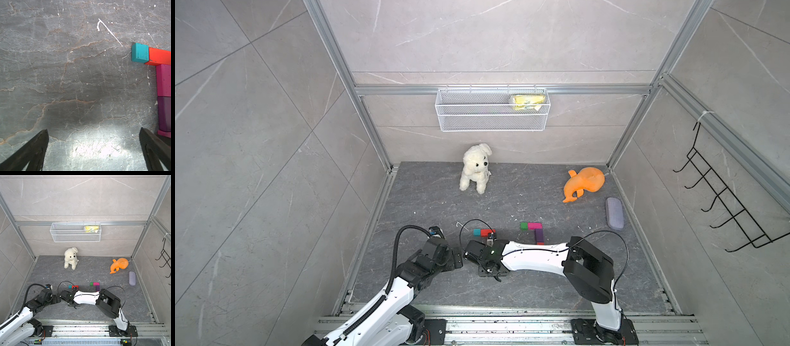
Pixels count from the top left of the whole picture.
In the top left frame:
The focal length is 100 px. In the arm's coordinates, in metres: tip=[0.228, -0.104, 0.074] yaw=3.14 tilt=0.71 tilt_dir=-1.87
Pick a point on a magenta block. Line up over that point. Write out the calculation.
Magenta block: at (165, 80)
Spot straight below the gripper: (84, 123)
Gap right in the picture ≈ 0.157 m
Gap up in the picture ≈ 0.070 m
Picture right, in the arm's axes = (cos(yaw), sin(yaw)) = (cos(3.14), sin(3.14)) = (-1.000, 0.002)
Picture up, in the arm's axes = (-sin(yaw), cos(yaw)) = (-0.002, -1.000)
Move = gap right × picture right + gap up × picture up = 0.157 × (-1.000, 0.002) + 0.070 × (-0.002, -1.000) = (-0.157, -0.070) m
Goal = tip + move = (0.228, -0.104) + (-0.157, -0.070) = (0.071, -0.174) m
Length of the move = √((-0.157)² + (-0.070)²) = 0.172 m
Already lined up (within 0.02 m)? 0.172 ≥ 0.02, so no
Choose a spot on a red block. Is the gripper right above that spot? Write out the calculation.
Red block: at (160, 57)
Spot straight below the gripper: (84, 123)
Gap right in the picture ≈ 0.150 m
Gap up in the picture ≈ 0.112 m
Picture right, in the arm's axes = (cos(yaw), sin(yaw)) = (cos(3.14), sin(3.14)) = (-1.000, 0.002)
Picture up, in the arm's axes = (-sin(yaw), cos(yaw)) = (-0.002, -1.000)
Move = gap right × picture right + gap up × picture up = 0.150 × (-1.000, 0.002) + 0.112 × (-0.002, -1.000) = (-0.150, -0.112) m
Goal = tip + move = (0.228, -0.104) + (-0.150, -0.112) = (0.078, -0.216) m
Length of the move = √((-0.150)² + (-0.112)²) = 0.187 m
Lined up (within 0.02 m)? 0.187 ≥ 0.02, so no
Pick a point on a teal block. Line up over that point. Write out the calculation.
Teal block: at (140, 52)
Spot straight below the gripper: (84, 123)
Gap right in the picture ≈ 0.104 m
Gap up in the picture ≈ 0.119 m
Picture right, in the arm's axes = (cos(yaw), sin(yaw)) = (cos(3.14), sin(3.14)) = (-1.000, 0.002)
Picture up, in the arm's axes = (-sin(yaw), cos(yaw)) = (-0.002, -1.000)
Move = gap right × picture right + gap up × picture up = 0.104 × (-1.000, 0.002) + 0.119 × (-0.002, -1.000) = (-0.104, -0.119) m
Goal = tip + move = (0.228, -0.104) + (-0.104, -0.119) = (0.124, -0.223) m
Length of the move = √((-0.104)² + (-0.119)²) = 0.158 m
Already lined up (within 0.02 m)? 0.158 ≥ 0.02, so no
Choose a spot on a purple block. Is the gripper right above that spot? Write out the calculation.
Purple block: at (167, 114)
Spot straight below the gripper: (84, 123)
Gap right in the picture ≈ 0.155 m
Gap up in the picture ≈ 0.009 m
Picture right, in the arm's axes = (cos(yaw), sin(yaw)) = (cos(3.14), sin(3.14)) = (-1.000, 0.002)
Picture up, in the arm's axes = (-sin(yaw), cos(yaw)) = (-0.002, -1.000)
Move = gap right × picture right + gap up × picture up = 0.155 × (-1.000, 0.002) + 0.009 × (-0.002, -1.000) = (-0.155, -0.009) m
Goal = tip + move = (0.228, -0.104) + (-0.155, -0.009) = (0.073, -0.113) m
Length of the move = √((-0.155)² + (-0.009)²) = 0.155 m
Lined up (within 0.02 m)? 0.155 ≥ 0.02, so no
